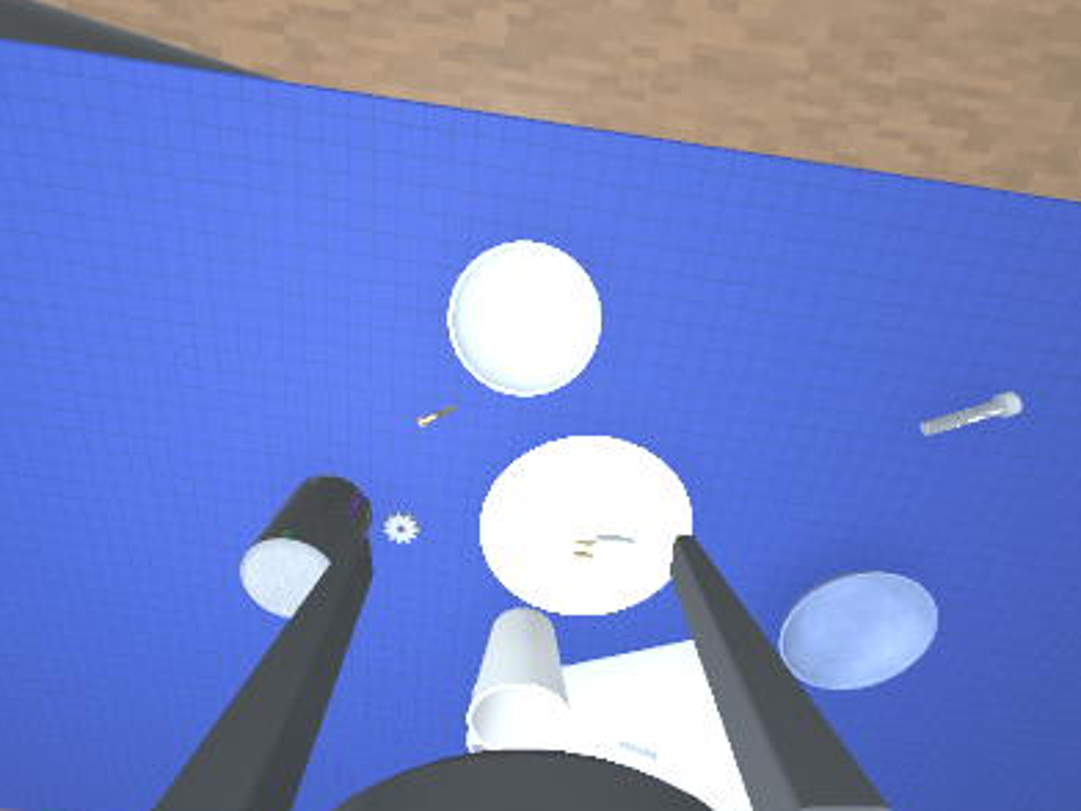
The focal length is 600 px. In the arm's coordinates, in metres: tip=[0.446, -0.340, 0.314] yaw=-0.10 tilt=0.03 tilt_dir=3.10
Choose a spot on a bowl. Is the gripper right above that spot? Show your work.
Bowl: at (525, 318)
Going straight down, the gripper lands at: (533, 324)
Error right in the image ≈ -0.005 m
Error up in the image ≈ 0.004 m
Image right, in the arm's axes = (cos(yaw), sin(yaw)) = (cos(-0.10), sin(-0.10)) = (0.995, -0.100)
Image up, in the arm's axes = (-sin(yaw), cos(yaw)) = (0.100, 0.995)
Move = error right × image right + error up × image up = -0.005 × (0.995, -0.100) + 0.004 × (0.100, 0.995) = (-0.005, 0.004) m
Target = tip + move = (0.446, -0.340) + (-0.005, 0.004) = (0.441, -0.336) m
Distance to move = √((-0.005)² + 0.004²) = 0.006 m
Lined up (within 0.02 m)? 0.006 < 0.02, so yes
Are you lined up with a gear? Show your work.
Gear: at (398, 525)
Going straight down, the gripper lands at: (533, 324)
Error right in the image ≈ -0.122 m
Error up in the image ≈ -0.181 m
Image right, in the arm's axes = (cos(yaw), sin(yaw)) = (cos(-0.10), sin(-0.10)) = (0.995, -0.100)
Image up, in the arm's axes = (-sin(yaw), cos(yaw)) = (0.100, 0.995)
Move = error right × image right + error up × image up = -0.122 × (0.995, -0.100) + (-0.181) × (0.100, 0.995) = (-0.139, -0.168) m
Target = tip + move = (0.446, -0.340) + (-0.139, -0.168) = (0.307, -0.508) m
Distance to move = √((-0.139)² + (-0.168)²) = 0.218 m
Lined up (within 0.02 m)? 0.218 ≥ 0.02, so no
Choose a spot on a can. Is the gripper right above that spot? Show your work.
Can: at (304, 542)
Going straight down, the gripper lands at: (533, 324)
Error right in the image ≈ -0.165 m
Error up in the image ≈ -0.135 m
Image right, in the arm's axes = (cos(yaw), sin(yaw)) = (cos(-0.10), sin(-0.10)) = (0.995, -0.100)
Image up, in the arm's axes = (-sin(yaw), cos(yaw)) = (0.100, 0.995)
Move = error right × image right + error up × image up = -0.165 × (0.995, -0.100) + (-0.135) × (0.100, 0.995) = (-0.178, -0.118) m
Target = tip + move = (0.446, -0.340) + (-0.178, -0.118) = (0.268, -0.458) m
Distance to move = √((-0.178)² + (-0.118)²) = 0.214 m
Lined up (within 0.02 m)? 0.214 ≥ 0.02, so no
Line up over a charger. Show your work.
Charger: at (608, 550)
Going straight down, the gripper lands at: (533, 324)
Error right in the image ≈ 0.068 m
Error up in the image ≈ -0.196 m
Image right, in the arm's axes = (cos(yaw), sin(yaw)) = (cos(-0.10), sin(-0.10)) = (0.995, -0.100)
Image up, in the arm's axes = (-sin(yaw), cos(yaw)) = (0.100, 0.995)
Move = error right × image right + error up × image up = 0.068 × (0.995, -0.100) + (-0.196) × (0.100, 0.995) = (0.048, -0.202) m
Target = tip + move = (0.446, -0.340) + (0.048, -0.202) = (0.494, -0.542) m
Distance to move = √(0.048² + (-0.202)²) = 0.208 m
Lined up already (within 0.02 m)? 0.208 ≥ 0.02, so no
